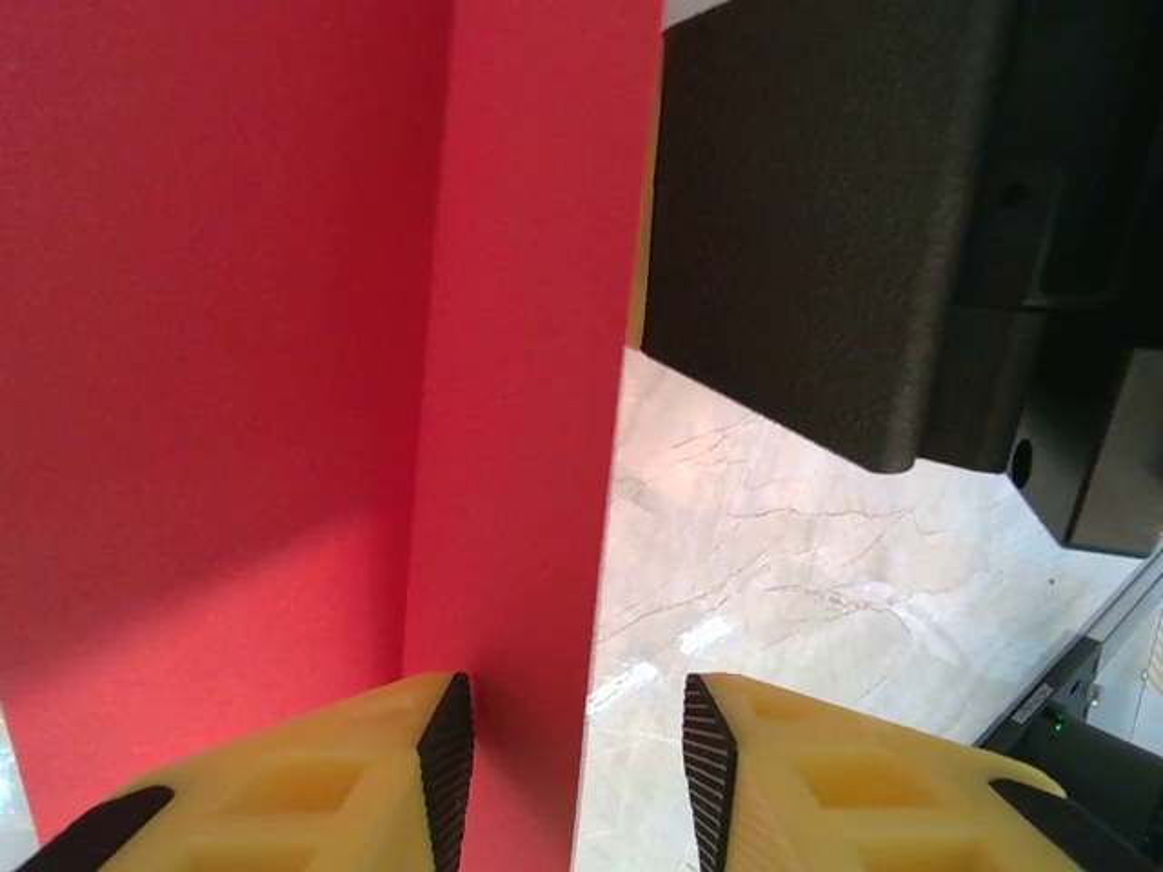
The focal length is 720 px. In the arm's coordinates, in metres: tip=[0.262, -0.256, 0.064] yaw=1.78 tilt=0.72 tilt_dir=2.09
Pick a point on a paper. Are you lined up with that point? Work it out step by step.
Paper: pixel (518, 362)
Where the gripper would land, going straight down: (557, 694)
Gap right in the picture ≈ 0.003 m
Gap up in the picture ≈ 0.044 m
Picture right, in the arm's axes = (cos(yaw), sin(yaw)) = (cos(1.78), sin(1.78)) = (-0.208, 0.978)
Picture up, in the arm's axes = (-sin(yaw), cos(yaw)) = (-0.978, -0.208)
Move = gap right · picture right + gap up · picture up = 0.003 · (-0.208, 0.978) + 0.044 · (-0.978, -0.208) = (-0.044, -0.006) m
New position = tip + move = (0.262, -0.256) + (-0.044, -0.006) = (0.218, -0.262) m
Distance to move = √((-0.044)² + (-0.006)²) = 0.044 m
Lined up (within 0.02 m)? 0.044 ≥ 0.02, so no
